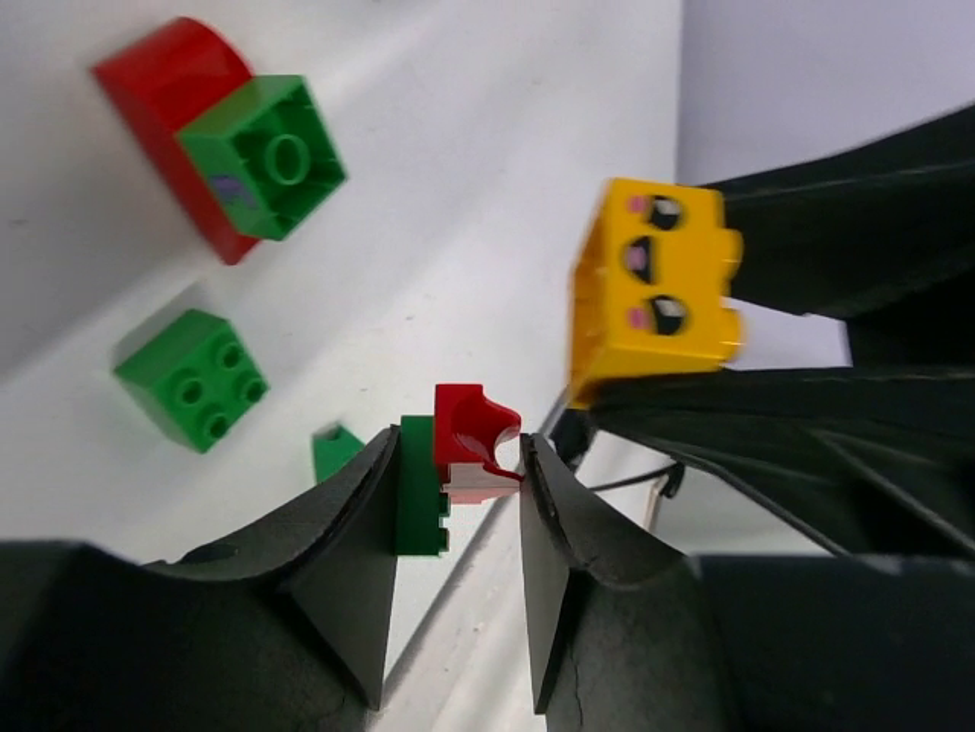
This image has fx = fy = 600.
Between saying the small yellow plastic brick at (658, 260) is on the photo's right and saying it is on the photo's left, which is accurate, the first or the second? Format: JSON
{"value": "the first"}
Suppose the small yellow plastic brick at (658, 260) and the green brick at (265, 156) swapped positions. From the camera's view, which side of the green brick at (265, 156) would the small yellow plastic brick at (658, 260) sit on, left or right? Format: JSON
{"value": "left"}
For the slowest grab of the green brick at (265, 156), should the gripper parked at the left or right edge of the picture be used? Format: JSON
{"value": "right"}
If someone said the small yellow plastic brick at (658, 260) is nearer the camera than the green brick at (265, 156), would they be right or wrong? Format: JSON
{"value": "right"}
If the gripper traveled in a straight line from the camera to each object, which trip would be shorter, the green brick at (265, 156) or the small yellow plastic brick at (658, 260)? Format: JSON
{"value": "the small yellow plastic brick"}
